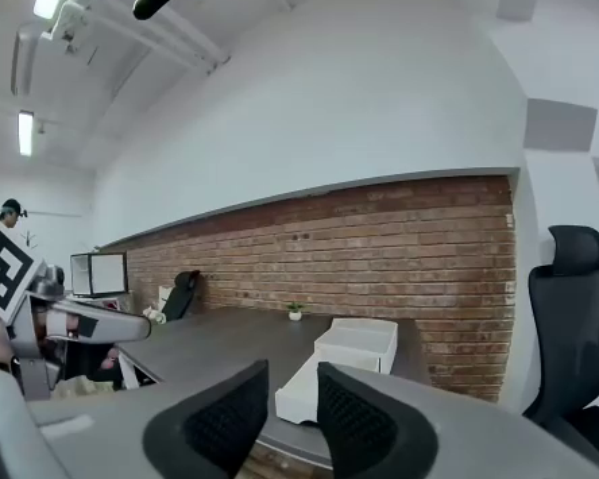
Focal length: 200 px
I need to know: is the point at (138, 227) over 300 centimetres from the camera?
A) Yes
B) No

B)

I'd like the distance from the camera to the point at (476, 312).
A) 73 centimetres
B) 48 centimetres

A)

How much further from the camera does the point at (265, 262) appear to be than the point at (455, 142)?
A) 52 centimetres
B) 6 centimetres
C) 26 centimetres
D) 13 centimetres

A)

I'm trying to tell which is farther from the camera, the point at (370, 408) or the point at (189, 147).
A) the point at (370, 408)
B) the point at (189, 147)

B)

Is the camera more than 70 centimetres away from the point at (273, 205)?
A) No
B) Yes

B)

